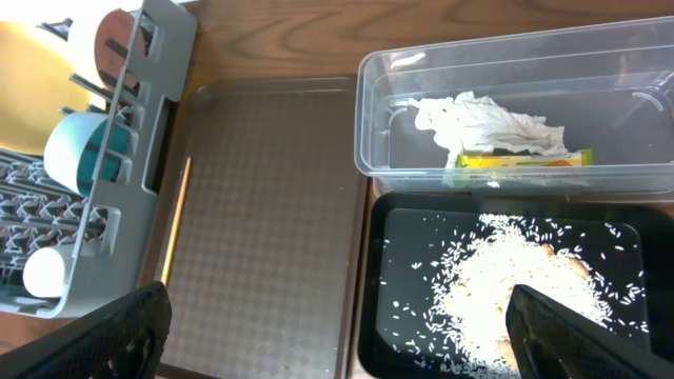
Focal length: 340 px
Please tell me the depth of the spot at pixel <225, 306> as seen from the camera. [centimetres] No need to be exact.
43 centimetres
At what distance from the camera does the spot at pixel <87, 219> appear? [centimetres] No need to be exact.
40 centimetres
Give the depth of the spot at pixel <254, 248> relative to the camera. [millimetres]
437 millimetres
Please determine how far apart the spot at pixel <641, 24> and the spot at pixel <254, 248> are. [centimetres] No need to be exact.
47 centimetres
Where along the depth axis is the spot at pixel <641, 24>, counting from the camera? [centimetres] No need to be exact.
32 centimetres
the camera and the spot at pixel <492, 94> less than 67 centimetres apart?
yes
